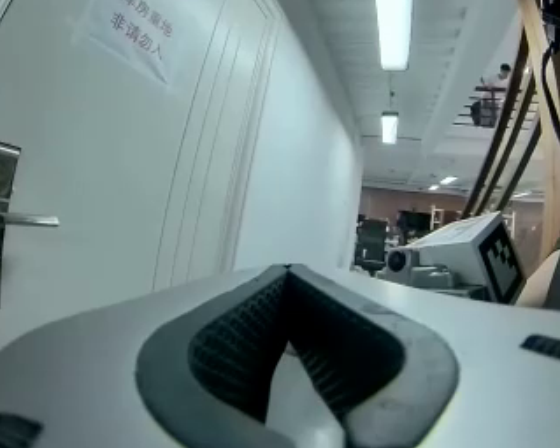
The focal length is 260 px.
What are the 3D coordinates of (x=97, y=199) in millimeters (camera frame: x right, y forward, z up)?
(-448, 590, 36)

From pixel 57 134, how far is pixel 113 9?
330 mm

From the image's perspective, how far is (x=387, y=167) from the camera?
4171 mm

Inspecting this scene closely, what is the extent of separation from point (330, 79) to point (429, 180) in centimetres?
306.6

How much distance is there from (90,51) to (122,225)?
1.473 ft

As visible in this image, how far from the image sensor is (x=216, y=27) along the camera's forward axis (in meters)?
0.76

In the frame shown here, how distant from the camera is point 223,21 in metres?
0.77

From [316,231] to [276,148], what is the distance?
3.790 ft

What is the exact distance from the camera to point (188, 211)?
2.961ft

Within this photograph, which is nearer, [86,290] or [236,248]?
[86,290]

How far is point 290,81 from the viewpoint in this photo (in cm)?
140.4

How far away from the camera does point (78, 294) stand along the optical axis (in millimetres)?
599

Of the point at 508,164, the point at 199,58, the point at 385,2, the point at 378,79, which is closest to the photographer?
the point at 199,58

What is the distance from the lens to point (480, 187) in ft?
5.22

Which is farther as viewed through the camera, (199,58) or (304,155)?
(304,155)

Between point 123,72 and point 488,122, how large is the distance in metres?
4.29

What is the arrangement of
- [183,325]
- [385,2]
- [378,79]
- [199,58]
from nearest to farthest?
[183,325] < [199,58] < [385,2] < [378,79]

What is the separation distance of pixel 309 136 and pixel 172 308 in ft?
6.25

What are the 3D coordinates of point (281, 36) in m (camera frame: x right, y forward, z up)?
(0.005, 1.189, 1.007)

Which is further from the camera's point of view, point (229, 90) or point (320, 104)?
point (320, 104)

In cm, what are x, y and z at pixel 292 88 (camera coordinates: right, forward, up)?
(7.3, 143.7, 80.1)

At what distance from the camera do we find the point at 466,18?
1.17m

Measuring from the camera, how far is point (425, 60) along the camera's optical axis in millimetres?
1826
